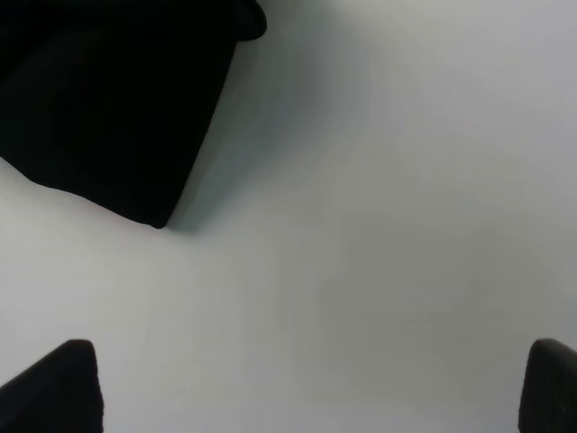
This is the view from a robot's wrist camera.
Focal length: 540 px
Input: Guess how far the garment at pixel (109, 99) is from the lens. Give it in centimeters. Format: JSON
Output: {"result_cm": 28.1}
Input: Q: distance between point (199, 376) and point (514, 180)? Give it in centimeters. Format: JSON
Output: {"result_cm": 21.4}
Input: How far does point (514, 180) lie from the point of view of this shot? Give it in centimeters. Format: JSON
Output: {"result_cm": 32.3}
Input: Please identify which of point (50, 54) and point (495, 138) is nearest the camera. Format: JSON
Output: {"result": "point (50, 54)"}
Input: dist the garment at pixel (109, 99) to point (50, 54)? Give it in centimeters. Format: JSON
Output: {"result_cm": 3.6}
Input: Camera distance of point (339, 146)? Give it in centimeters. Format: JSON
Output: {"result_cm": 31.3}
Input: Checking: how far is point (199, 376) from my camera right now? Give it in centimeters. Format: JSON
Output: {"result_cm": 30.2}
